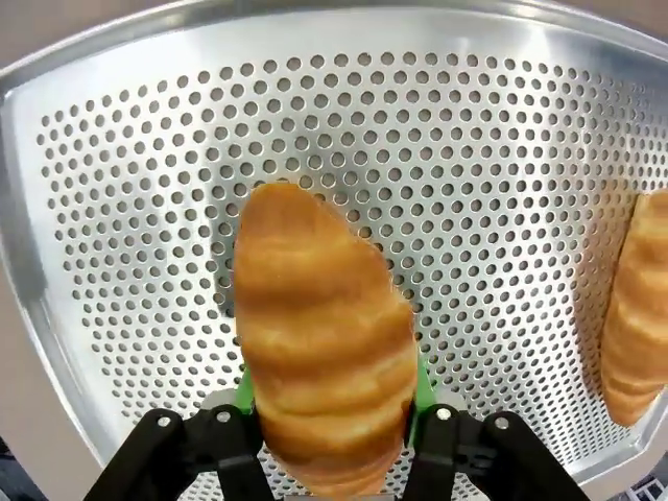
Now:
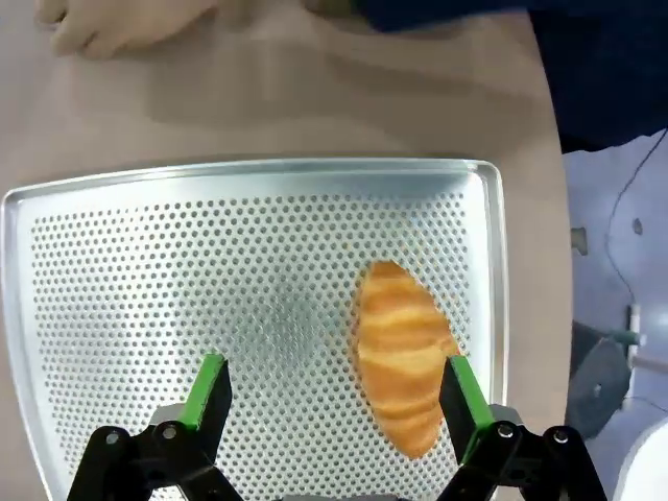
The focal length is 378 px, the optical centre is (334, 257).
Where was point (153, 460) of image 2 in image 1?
on the gripper
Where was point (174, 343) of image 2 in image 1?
hidden
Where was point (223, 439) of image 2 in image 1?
hidden
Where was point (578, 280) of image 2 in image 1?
hidden
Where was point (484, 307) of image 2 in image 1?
out of view
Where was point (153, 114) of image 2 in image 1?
out of view
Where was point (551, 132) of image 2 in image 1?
out of view
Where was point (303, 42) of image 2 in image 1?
out of view
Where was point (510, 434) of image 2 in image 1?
on the gripper
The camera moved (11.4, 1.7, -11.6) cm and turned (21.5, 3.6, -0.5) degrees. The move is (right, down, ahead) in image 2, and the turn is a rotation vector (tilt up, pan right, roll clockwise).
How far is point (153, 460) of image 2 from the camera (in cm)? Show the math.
Same point in image 1: it moves with the camera, so can't triangulate
Depth by eye: about 8.0 cm
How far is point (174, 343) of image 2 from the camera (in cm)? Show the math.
Same point in image 1: hidden, so can't triangulate
Depth by eye: about 25.1 cm
